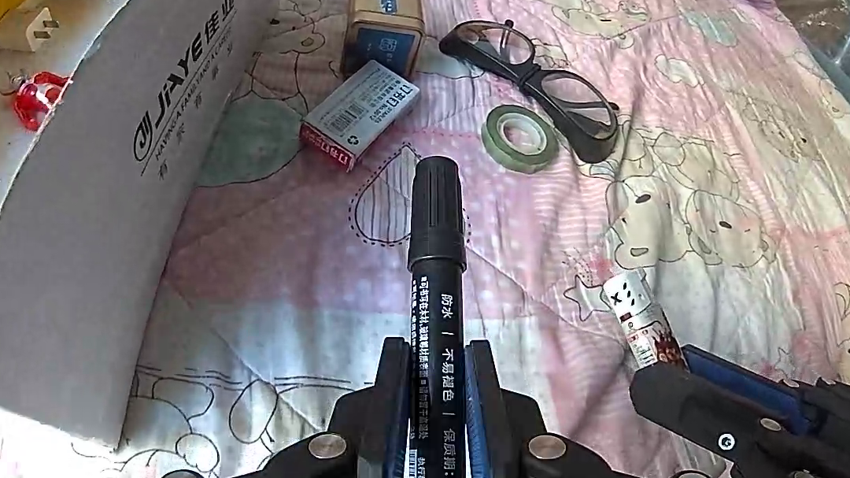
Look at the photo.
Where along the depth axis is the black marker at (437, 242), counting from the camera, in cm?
around 12.9 centimetres
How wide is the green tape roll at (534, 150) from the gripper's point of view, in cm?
around 4.9 centimetres
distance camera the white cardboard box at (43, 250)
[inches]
around 3.8 inches
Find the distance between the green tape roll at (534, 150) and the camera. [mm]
around 298 millimetres
